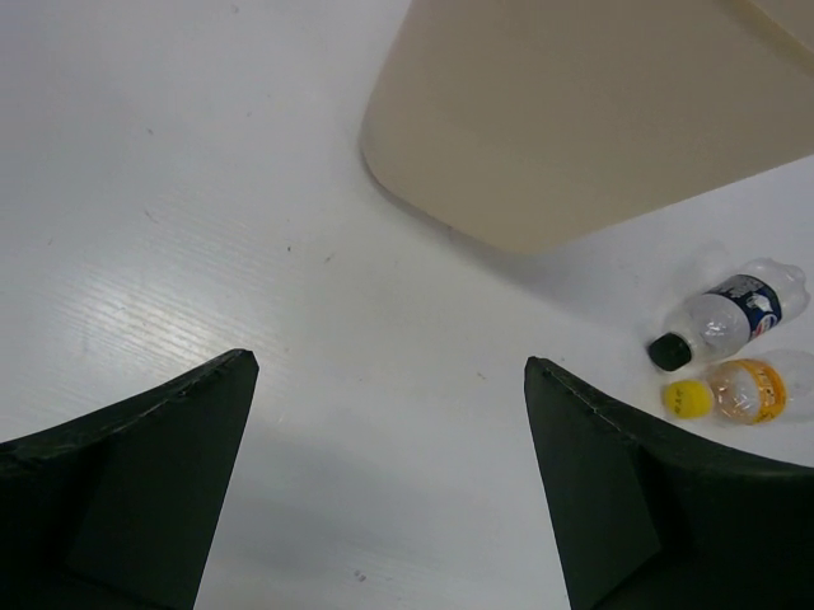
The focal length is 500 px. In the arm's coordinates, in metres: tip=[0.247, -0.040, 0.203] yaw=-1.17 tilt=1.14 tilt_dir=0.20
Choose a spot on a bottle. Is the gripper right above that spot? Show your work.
Bottle: at (719, 320)
Where the gripper would land: (283, 393)
Gap right in the image ≈ 0.346 m
Gap up in the image ≈ 0.065 m
Image right, in the arm's axes = (cos(yaw), sin(yaw)) = (cos(-1.17), sin(-1.17)) = (0.390, -0.921)
Image up, in the arm's axes = (-sin(yaw), cos(yaw)) = (0.921, 0.390)
Move = gap right × image right + gap up × image up = 0.346 × (0.390, -0.921) + 0.065 × (0.921, 0.390) = (0.195, -0.293) m
New position = tip + move = (0.247, -0.040) + (0.195, -0.293) = (0.442, -0.333) m
Length of the move = √(0.195² + (-0.293)²) = 0.352 m
Lined up (within 0.02 m)? 0.352 ≥ 0.02, so no
